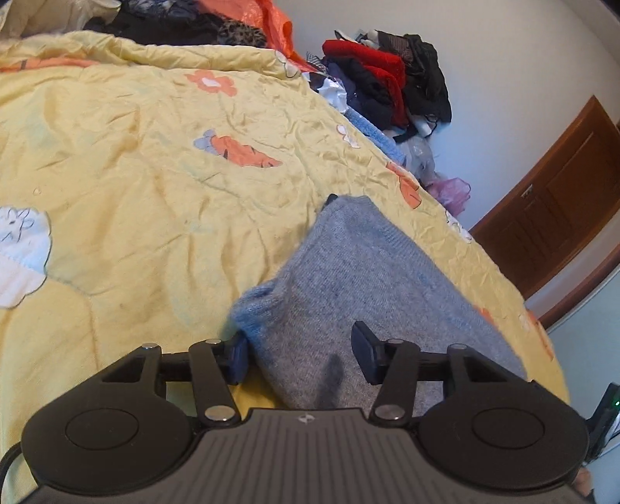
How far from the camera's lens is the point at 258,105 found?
0.401m

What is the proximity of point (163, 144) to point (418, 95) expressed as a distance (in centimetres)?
184.0

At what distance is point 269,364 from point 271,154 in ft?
0.812

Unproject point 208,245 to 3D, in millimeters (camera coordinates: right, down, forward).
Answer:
(-61, -8, 179)

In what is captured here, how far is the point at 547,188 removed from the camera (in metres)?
1.690

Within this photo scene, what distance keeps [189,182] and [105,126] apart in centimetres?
9.9

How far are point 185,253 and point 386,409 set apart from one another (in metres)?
0.144

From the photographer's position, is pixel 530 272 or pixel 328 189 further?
pixel 530 272

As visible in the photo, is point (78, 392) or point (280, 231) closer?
point (78, 392)

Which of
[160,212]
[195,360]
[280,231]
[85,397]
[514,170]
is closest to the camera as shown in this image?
[85,397]

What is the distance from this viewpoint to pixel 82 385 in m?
0.056

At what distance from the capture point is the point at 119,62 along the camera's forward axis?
0.916 feet

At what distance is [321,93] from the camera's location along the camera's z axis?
2.379 feet

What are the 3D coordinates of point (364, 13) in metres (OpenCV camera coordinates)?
(0.502, -2.055, 1.747)

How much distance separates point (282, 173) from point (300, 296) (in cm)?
16.8

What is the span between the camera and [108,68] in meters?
0.248

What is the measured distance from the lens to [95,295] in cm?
11.5

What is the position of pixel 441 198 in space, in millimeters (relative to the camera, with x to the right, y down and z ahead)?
(974, -429, 1880)

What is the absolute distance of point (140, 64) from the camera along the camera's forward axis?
32.0 centimetres

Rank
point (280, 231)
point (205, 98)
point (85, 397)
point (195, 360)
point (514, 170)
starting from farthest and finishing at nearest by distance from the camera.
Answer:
1. point (514, 170)
2. point (205, 98)
3. point (280, 231)
4. point (195, 360)
5. point (85, 397)

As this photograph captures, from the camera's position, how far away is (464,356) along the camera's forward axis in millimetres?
82

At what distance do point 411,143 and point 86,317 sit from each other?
1.913 m

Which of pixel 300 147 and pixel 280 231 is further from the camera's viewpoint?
pixel 300 147
